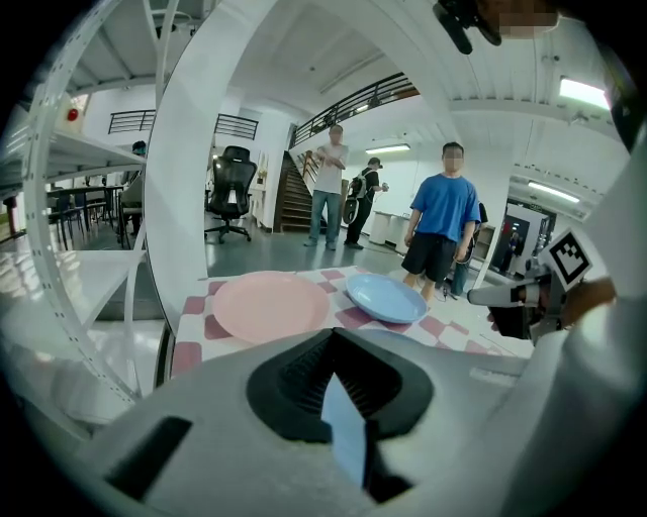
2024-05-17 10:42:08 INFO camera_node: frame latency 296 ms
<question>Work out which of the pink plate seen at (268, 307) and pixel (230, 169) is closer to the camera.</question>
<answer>The pink plate seen at (268, 307).</answer>
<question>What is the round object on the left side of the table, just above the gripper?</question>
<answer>It is a pink plate.</answer>
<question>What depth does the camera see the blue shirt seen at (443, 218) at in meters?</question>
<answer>About 1.04 m.</answer>
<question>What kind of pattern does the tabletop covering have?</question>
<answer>A pink and white check</answer>
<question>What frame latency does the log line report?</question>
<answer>296 ms</answer>
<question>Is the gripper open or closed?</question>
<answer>It looks closed, with a light blue piece at its tip.</answer>
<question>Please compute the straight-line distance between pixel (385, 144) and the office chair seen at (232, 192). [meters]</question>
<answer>About 3.63 m.</answer>
